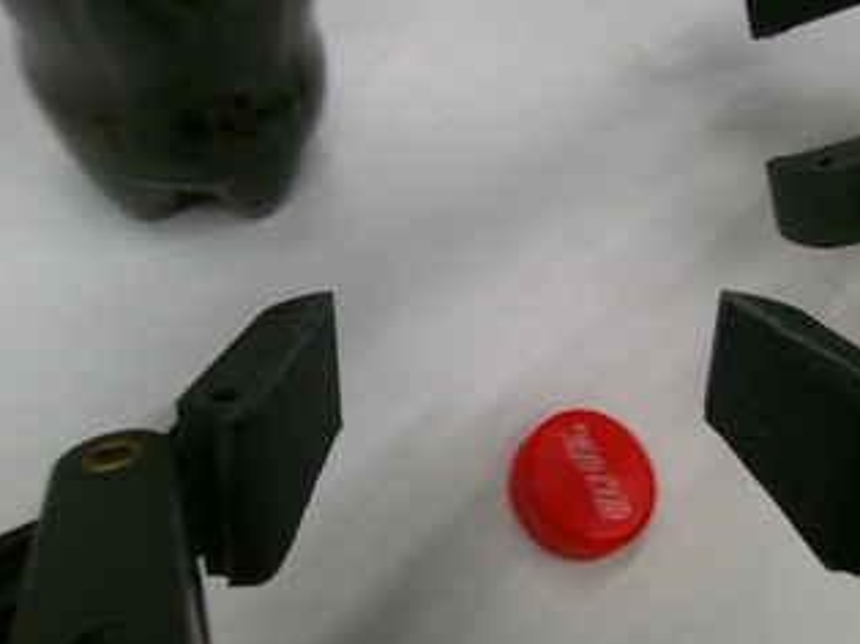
Determine whether the cap is wider than 1.3 centimeters. Yes or no? -> yes
How far does the camera sit from the cap? I need it in centimetres. Tell me briefly. -> 12.3 centimeters.
